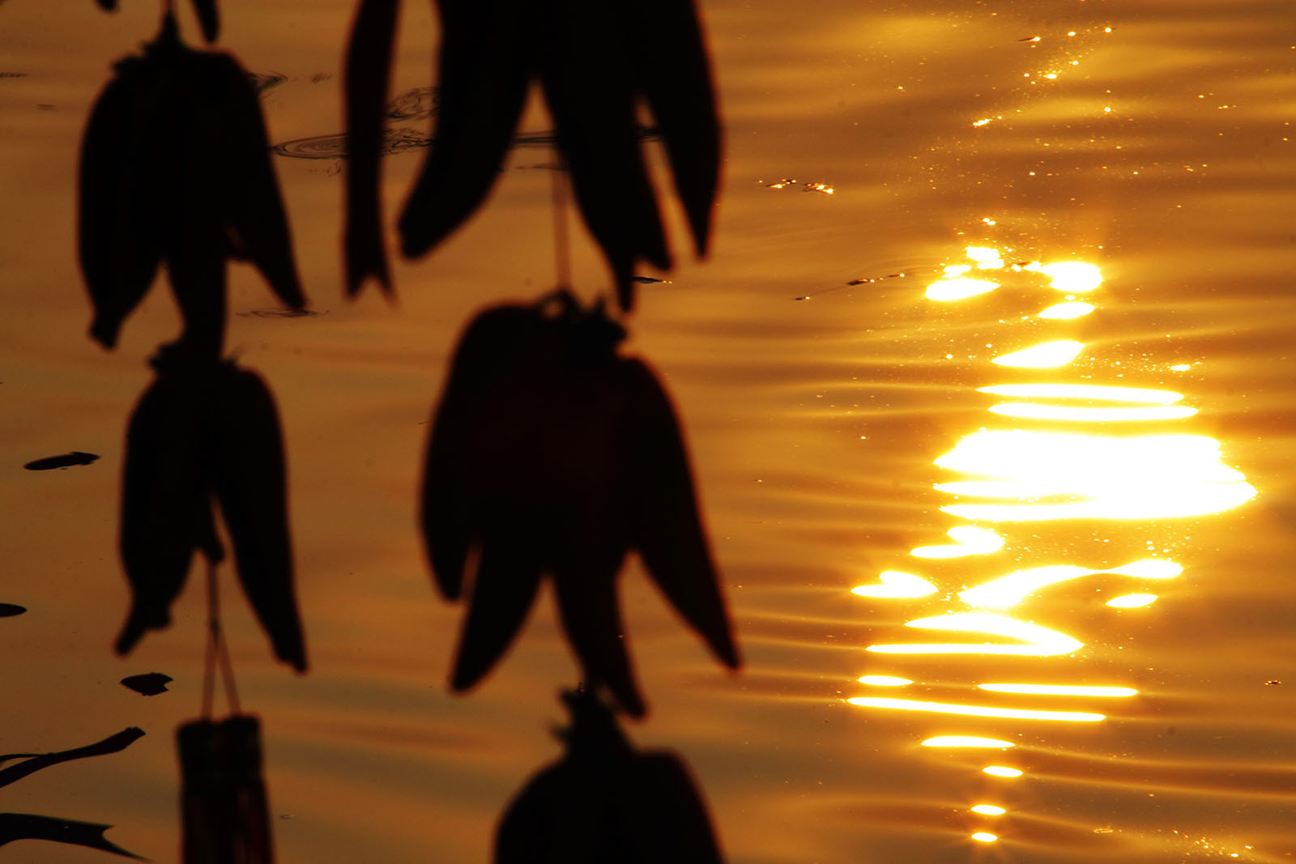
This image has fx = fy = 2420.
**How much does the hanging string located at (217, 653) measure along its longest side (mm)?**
45

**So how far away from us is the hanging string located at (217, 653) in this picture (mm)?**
730

